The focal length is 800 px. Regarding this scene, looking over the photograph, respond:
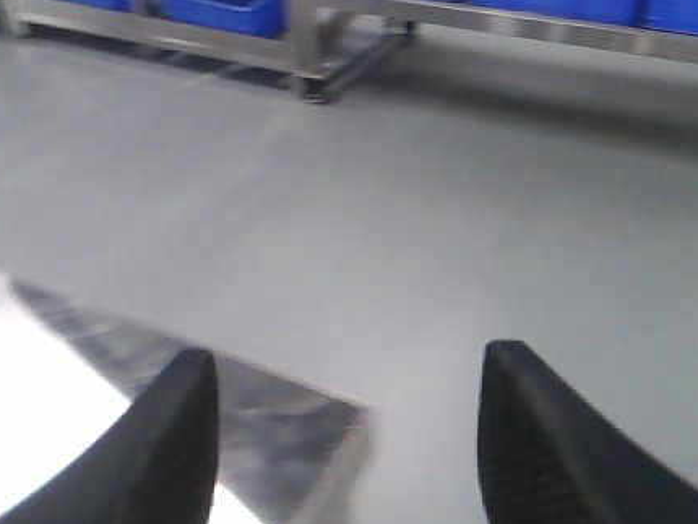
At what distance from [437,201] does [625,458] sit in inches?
76.87

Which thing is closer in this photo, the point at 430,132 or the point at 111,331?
the point at 111,331

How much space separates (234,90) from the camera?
101.92 inches

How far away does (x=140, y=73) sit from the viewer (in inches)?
107.25

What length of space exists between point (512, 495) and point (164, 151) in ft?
7.482

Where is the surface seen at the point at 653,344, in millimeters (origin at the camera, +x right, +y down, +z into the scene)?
(588, 159, 1579)

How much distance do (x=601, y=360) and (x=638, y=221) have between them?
514 mm

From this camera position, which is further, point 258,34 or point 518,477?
point 258,34

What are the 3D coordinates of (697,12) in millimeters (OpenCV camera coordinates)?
(788, -566, 1795)

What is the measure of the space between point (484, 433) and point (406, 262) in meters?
1.710

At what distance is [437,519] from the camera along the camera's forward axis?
131.3 centimetres

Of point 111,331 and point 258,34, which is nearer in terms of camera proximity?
point 111,331

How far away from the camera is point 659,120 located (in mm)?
2291

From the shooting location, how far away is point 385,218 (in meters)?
1.977

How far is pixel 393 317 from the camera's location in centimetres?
169.6

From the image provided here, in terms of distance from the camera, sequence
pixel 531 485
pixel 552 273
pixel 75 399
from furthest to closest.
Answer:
pixel 552 273 → pixel 75 399 → pixel 531 485

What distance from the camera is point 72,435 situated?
42.7 centimetres

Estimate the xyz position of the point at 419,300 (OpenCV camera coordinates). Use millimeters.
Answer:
(151, 84, 1734)

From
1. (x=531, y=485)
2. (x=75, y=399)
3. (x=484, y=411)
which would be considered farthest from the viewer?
(x=75, y=399)

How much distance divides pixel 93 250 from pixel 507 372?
1.925 metres

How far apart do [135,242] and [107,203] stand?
211mm

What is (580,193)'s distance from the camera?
201.4cm

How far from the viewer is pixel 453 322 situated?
65.74 inches
